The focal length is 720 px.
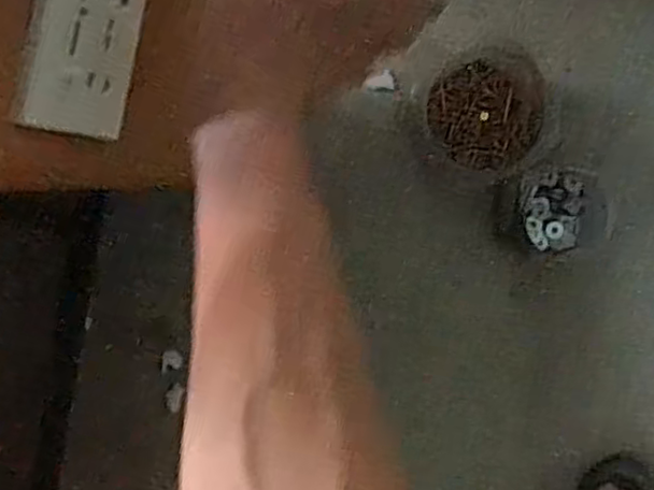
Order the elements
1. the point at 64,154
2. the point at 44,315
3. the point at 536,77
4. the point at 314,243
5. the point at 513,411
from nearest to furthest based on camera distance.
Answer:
the point at 314,243, the point at 64,154, the point at 44,315, the point at 536,77, the point at 513,411

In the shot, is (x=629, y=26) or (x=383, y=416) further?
(x=629, y=26)

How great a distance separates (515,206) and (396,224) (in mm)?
134

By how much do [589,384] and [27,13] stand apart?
75.6 cm

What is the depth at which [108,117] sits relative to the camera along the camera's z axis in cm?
34.0

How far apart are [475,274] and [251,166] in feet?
1.841

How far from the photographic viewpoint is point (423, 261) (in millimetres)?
782

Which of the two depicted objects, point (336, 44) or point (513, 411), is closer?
point (336, 44)

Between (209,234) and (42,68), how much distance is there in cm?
8.9

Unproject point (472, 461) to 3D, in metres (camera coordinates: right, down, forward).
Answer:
(0.176, 0.262, 0.867)

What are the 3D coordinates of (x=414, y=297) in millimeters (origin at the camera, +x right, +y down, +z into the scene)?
(95, 56, 781)

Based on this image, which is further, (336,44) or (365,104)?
(365,104)

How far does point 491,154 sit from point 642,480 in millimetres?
419

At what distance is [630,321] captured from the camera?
2.736ft

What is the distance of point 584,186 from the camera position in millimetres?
786

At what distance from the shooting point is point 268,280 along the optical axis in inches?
9.80

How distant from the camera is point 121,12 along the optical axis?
12.75 inches

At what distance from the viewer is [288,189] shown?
0.886 feet

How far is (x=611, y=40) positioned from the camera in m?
0.780

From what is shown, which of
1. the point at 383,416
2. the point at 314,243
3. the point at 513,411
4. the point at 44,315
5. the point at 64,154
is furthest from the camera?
the point at 513,411

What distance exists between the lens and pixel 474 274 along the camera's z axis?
0.789 metres

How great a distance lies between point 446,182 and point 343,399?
0.564 metres

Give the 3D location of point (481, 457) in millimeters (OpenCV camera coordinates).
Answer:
(186, 256, 867)
